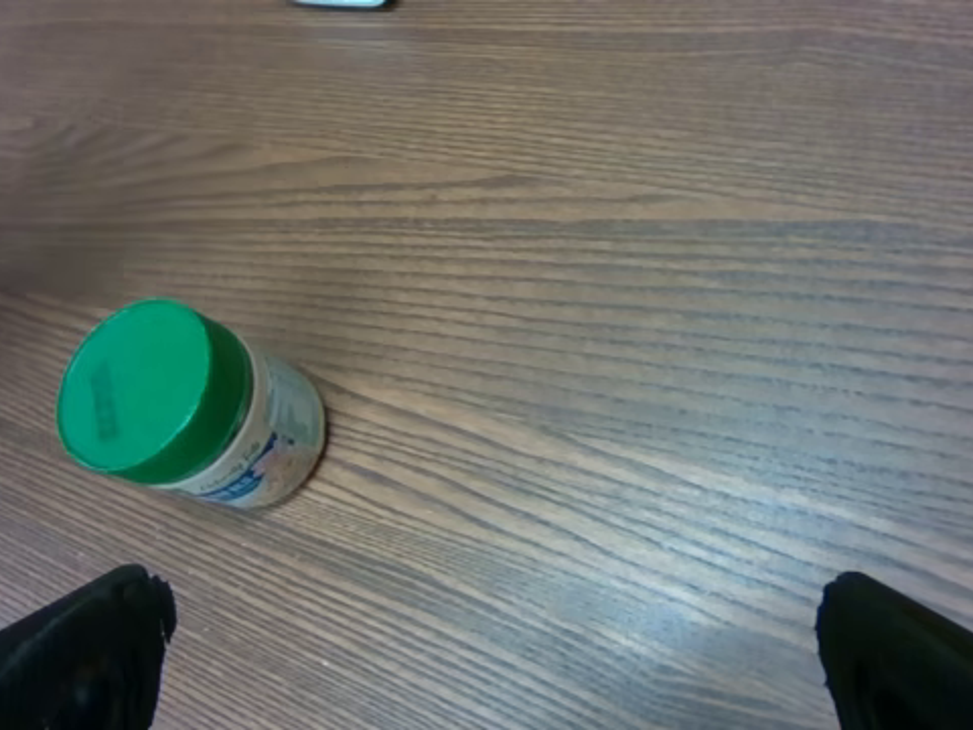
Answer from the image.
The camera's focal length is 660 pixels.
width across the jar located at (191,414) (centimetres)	6
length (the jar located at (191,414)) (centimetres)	10
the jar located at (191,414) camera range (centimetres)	22
